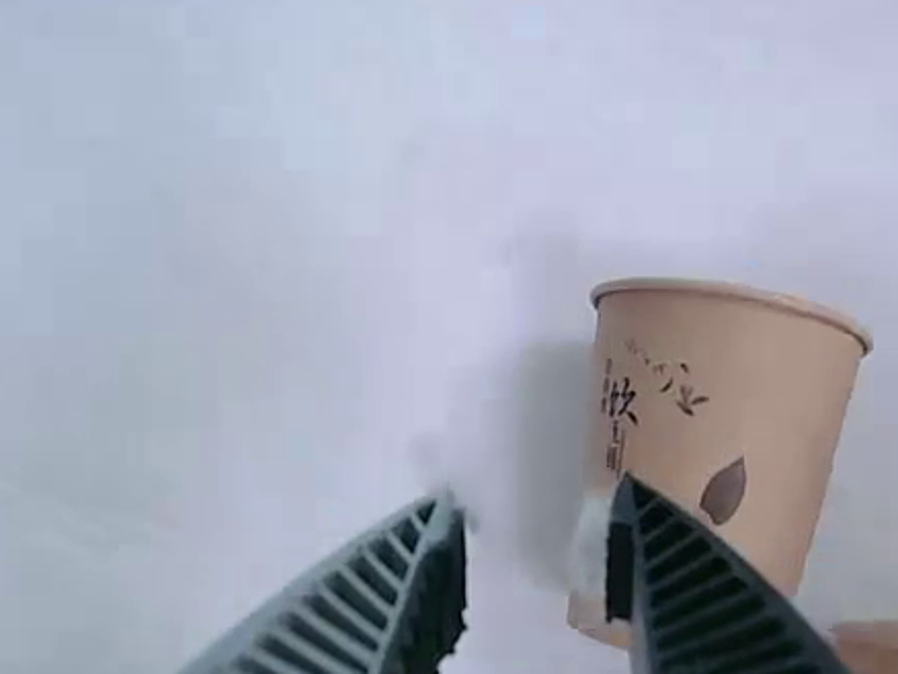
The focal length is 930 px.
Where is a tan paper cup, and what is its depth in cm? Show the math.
Location: (724, 380)
Endpoints: (588, 456), (827, 475)
Size in the image = sqrt((827 - 588)**2 + (475 - 456)**2) = 240 px
Physical size ~ 5.6 cm
Depth = focal length * physical size / size in the image = 930 * 5.6 / 240 = 21.7 cm
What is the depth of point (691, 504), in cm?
20.5
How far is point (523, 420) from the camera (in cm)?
28.3
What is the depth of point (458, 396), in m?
0.286
